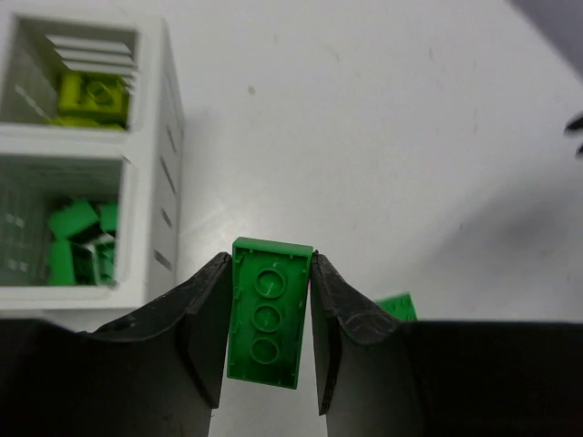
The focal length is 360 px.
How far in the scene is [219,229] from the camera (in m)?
0.339

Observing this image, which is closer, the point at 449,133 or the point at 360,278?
the point at 360,278

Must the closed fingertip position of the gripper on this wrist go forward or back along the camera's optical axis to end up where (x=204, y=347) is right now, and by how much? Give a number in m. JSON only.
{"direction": "back", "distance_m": 0.055}

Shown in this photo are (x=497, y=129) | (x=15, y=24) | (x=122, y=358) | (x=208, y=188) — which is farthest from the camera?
(x=497, y=129)

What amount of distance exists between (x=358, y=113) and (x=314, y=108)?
5.0cm

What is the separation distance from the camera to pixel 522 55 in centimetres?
46.7

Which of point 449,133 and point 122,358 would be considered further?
point 449,133

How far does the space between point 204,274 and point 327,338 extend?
0.157 ft

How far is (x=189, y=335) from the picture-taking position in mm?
80

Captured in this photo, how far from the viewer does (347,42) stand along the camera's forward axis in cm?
42.0

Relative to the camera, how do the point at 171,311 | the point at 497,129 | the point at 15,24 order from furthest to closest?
the point at 497,129 > the point at 15,24 > the point at 171,311

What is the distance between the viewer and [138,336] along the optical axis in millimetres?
64

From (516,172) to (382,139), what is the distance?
0.563ft

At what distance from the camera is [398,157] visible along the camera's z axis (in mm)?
394

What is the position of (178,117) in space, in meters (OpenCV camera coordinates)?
(-0.092, -0.090, 0.309)

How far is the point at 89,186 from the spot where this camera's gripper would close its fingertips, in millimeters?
172

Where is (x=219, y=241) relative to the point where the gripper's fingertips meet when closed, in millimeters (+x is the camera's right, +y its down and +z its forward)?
(-55, 2, 187)

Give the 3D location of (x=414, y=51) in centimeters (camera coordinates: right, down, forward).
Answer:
(15.9, -20.9, 43.5)

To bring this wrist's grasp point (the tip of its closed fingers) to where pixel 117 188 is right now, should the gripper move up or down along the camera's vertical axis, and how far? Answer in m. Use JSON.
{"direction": "up", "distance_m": 0.041}

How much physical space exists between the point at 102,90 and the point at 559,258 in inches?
19.38

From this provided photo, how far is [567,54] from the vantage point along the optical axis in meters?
0.489

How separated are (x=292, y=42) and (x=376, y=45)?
0.104 metres

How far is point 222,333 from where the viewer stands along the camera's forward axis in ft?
0.395

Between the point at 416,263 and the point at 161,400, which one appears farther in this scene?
the point at 416,263

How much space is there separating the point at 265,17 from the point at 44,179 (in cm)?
30.2

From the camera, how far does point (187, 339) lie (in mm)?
78

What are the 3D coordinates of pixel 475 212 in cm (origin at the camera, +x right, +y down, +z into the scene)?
(21.3, -1.0, 39.5)
